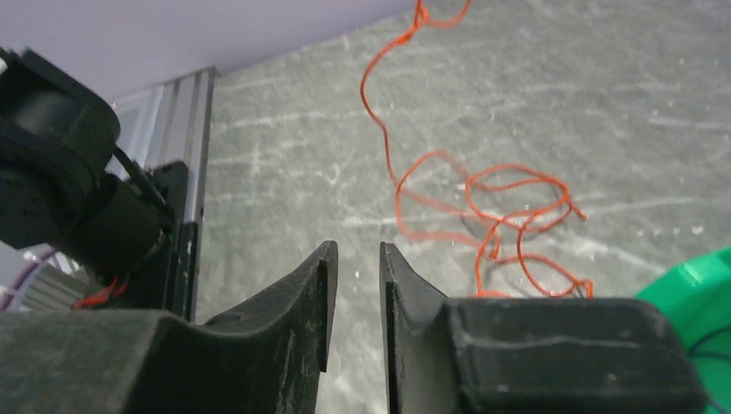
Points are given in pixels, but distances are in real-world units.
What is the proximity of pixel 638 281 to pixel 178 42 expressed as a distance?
21.19 inches

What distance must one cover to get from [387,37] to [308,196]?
0.255m

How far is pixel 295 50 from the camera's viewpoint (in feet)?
1.605

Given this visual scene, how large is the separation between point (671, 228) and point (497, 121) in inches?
5.81

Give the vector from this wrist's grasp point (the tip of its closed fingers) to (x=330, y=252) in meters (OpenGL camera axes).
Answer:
(-0.009, 0.002, 0.020)

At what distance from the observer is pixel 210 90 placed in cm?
47.9

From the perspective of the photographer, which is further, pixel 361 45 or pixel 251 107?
pixel 361 45

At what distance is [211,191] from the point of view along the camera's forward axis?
344 millimetres

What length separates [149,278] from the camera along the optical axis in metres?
0.278

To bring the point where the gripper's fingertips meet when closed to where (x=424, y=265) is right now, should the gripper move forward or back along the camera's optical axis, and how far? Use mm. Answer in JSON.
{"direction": "forward", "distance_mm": 99}

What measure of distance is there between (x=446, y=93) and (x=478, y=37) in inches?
4.08

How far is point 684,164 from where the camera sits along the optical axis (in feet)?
0.827

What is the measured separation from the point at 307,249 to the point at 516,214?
15.1cm

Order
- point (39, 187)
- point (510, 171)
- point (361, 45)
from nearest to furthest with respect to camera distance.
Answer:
point (39, 187)
point (510, 171)
point (361, 45)

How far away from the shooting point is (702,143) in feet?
0.851

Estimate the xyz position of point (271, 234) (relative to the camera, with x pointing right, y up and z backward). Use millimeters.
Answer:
(-80, -23, -295)

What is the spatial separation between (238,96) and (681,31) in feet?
1.505

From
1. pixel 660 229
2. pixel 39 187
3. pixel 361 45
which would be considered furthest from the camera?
pixel 361 45

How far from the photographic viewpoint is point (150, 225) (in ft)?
0.923

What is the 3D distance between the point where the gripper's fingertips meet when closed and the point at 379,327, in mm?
97

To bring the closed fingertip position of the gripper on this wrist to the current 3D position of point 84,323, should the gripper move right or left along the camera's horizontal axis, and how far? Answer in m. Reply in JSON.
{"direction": "left", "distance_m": 0.020}

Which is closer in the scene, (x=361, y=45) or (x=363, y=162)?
(x=363, y=162)

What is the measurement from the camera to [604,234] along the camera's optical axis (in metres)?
0.233

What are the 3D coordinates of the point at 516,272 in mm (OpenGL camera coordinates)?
(89, -42, -230)

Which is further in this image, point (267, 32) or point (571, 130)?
point (267, 32)

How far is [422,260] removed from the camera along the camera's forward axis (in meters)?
0.251

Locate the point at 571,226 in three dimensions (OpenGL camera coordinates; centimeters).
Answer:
(13.0, -1.4, -24.2)
